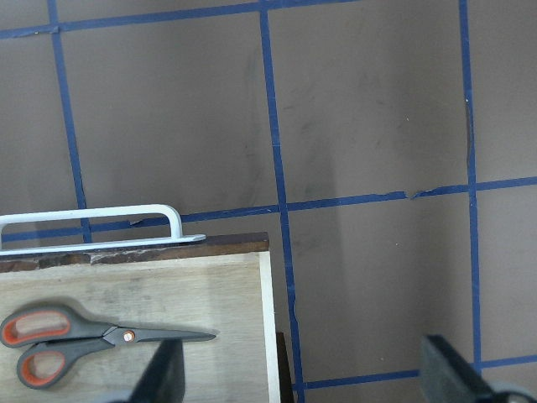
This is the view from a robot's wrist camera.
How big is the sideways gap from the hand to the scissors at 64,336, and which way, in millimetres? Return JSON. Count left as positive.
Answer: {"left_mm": 204}
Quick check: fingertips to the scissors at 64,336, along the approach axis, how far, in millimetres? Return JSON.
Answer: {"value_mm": 193}
